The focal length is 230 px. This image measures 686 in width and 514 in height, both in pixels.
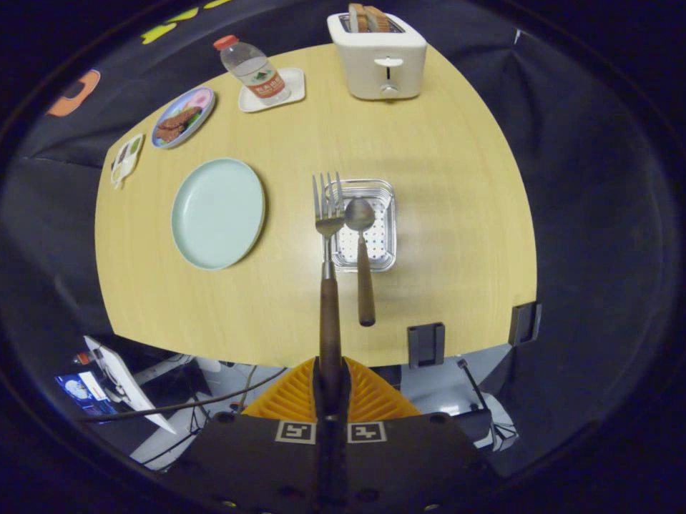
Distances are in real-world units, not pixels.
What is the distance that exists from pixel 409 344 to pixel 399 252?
149 millimetres

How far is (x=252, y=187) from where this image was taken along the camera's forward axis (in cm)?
32.6

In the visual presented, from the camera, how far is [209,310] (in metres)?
0.355

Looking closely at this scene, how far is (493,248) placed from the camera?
29.5 cm

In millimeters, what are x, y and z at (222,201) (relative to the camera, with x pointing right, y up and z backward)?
(-202, 108, -340)

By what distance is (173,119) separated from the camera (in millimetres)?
321

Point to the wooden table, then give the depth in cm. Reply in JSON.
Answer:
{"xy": [443, 164], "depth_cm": 30.4}

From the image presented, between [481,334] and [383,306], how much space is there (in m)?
0.174

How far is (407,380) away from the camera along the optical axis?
929mm

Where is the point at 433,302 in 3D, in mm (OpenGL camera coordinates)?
(128, -73, -304)

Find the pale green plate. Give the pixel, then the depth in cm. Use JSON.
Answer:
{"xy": [218, 212], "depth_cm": 34.2}

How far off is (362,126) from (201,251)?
0.362 m

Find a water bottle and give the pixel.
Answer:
(251, 69)

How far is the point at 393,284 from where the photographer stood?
1.023 ft

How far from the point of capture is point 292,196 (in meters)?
0.329

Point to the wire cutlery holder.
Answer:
(387, 214)

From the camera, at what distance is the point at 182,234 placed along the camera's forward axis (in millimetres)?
347

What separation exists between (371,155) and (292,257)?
21.3 centimetres

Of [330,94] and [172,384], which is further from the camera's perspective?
[172,384]

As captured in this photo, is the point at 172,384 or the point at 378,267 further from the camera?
the point at 172,384

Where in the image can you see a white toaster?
(380, 60)

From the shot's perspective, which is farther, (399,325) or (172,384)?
(172,384)

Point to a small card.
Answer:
[126, 158]
